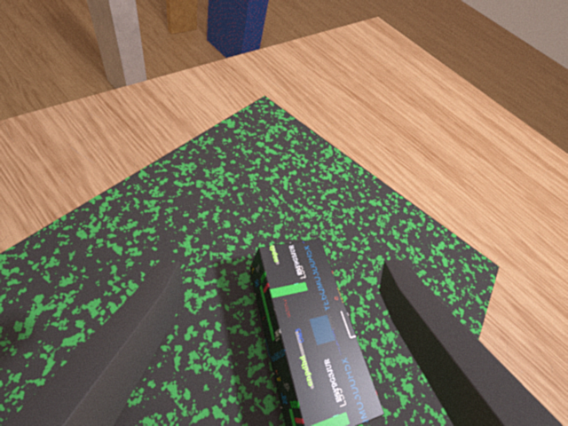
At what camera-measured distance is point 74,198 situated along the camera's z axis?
29.5cm

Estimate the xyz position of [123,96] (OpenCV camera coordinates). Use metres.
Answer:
(-0.202, -0.147, 0.380)

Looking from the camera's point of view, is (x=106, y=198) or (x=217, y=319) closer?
(x=217, y=319)

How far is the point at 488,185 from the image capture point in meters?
0.470

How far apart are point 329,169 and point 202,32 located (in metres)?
1.957

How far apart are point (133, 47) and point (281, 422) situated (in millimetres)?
1461

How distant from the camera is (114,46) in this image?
1236 millimetres

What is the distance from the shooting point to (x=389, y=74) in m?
0.578

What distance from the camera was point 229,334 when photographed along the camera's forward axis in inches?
10.39

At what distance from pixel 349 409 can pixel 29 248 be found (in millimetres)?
289

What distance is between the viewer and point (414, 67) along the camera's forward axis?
618 millimetres

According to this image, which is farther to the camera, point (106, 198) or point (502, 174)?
point (502, 174)

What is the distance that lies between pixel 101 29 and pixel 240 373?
1.510 m

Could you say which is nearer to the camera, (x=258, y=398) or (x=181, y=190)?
(x=258, y=398)

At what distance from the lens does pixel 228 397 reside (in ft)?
0.785

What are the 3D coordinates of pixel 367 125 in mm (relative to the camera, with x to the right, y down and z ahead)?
(132, -138, 475)

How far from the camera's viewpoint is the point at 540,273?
0.397 meters
